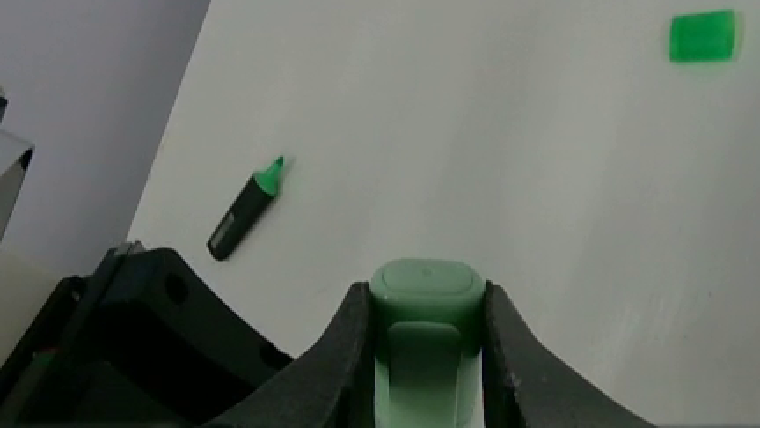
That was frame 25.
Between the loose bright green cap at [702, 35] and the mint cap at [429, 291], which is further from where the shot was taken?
It would be the loose bright green cap.
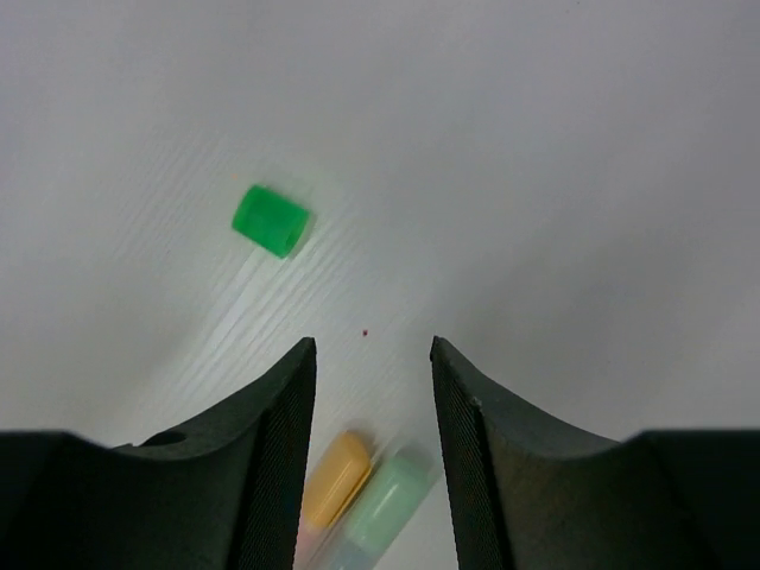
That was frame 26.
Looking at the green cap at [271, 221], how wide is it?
Something like 37 mm.
